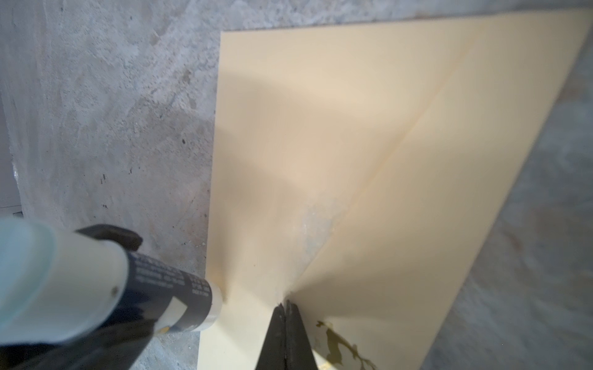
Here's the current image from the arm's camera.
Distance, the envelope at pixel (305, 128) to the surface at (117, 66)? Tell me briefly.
About 150 mm, straight-line.
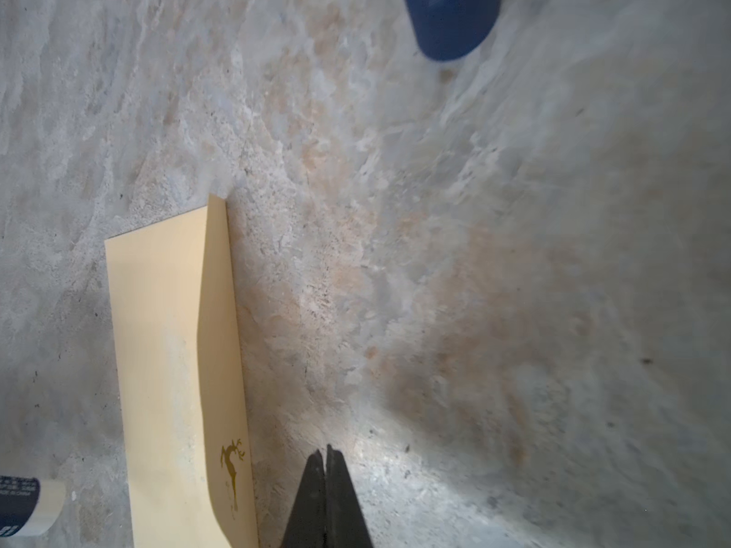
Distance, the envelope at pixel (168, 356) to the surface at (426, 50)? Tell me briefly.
About 183 mm, straight-line.
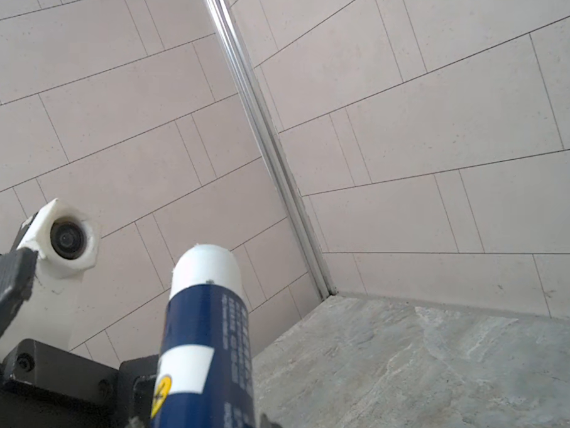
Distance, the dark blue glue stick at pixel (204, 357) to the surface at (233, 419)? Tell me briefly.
About 15 mm, straight-line.
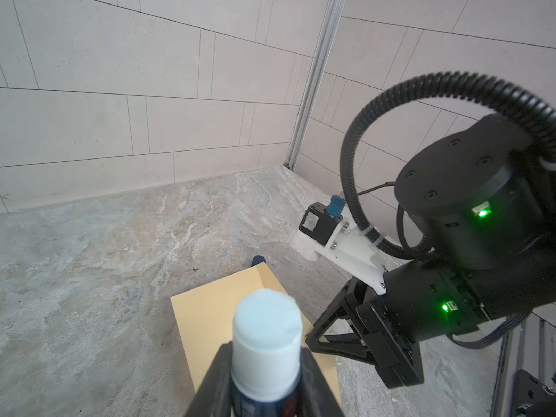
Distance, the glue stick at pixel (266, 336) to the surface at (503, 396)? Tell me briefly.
About 515 mm, straight-line.
